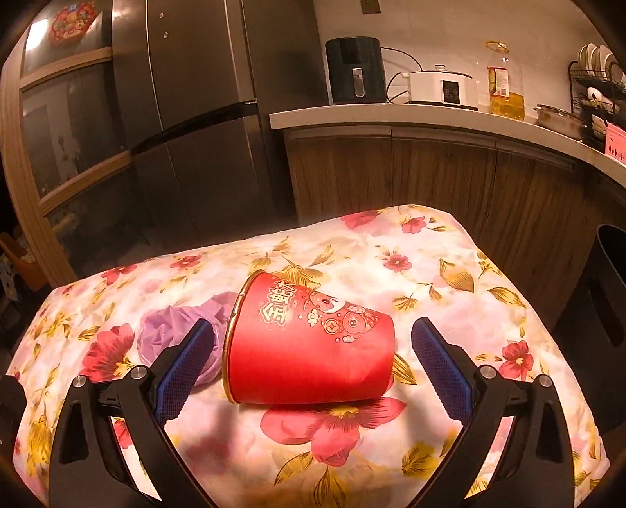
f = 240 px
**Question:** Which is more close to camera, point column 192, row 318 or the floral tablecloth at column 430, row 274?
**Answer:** point column 192, row 318

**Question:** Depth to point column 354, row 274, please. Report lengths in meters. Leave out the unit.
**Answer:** 0.246

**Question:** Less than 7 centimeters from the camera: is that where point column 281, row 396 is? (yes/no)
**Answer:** no

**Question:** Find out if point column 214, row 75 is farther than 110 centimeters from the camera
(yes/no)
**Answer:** no

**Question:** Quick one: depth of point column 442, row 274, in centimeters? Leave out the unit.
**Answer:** 22.3

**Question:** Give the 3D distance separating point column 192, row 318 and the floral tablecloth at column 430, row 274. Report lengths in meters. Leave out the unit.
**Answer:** 0.222

